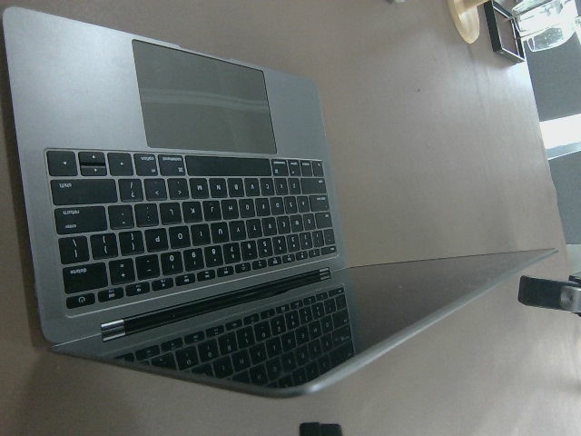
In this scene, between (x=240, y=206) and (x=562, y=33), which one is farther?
(x=562, y=33)

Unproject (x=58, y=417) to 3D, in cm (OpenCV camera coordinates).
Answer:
(-14.1, 11.9, 25.5)

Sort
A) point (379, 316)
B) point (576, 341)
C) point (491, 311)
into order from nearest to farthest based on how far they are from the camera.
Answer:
point (379, 316), point (491, 311), point (576, 341)

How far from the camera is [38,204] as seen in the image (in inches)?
10.15

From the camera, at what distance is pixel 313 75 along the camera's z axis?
1.612ft

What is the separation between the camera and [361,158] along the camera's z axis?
1.763 feet

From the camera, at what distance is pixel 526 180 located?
1066mm

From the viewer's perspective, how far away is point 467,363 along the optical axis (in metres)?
0.666

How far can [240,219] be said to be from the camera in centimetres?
36.8

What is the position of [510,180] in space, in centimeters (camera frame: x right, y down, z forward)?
(50.7, -9.3, 97.3)

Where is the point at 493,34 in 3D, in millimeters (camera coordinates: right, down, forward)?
(496, -455, 1032)

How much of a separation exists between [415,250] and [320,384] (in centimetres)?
51.9

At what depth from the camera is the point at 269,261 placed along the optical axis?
0.384m

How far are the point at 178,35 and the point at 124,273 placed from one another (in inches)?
8.22

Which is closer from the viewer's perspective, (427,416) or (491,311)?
(427,416)

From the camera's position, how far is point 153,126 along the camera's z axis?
0.322 m

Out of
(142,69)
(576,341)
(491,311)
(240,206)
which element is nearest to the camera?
(142,69)

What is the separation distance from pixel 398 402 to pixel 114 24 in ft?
1.628

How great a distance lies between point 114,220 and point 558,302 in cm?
37.6

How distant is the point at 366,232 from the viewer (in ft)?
1.708

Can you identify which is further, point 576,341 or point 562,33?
point 576,341

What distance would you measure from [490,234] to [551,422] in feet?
1.515

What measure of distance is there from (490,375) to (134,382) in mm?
644
